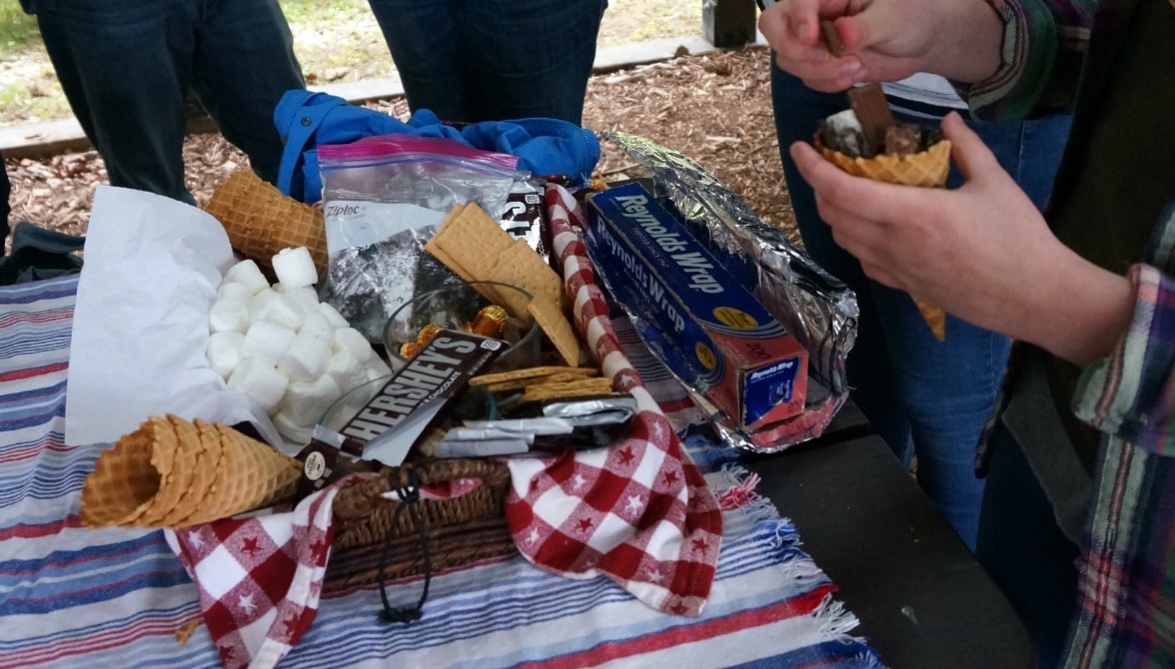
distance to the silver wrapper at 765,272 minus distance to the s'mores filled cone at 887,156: 26.2 centimetres
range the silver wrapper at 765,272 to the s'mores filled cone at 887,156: 27.1 centimetres
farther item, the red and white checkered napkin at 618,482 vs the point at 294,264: the point at 294,264
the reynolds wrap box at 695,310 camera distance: 94.6 centimetres
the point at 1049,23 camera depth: 88.8 centimetres
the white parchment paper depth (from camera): 95.7 centimetres
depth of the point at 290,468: 84.2 centimetres
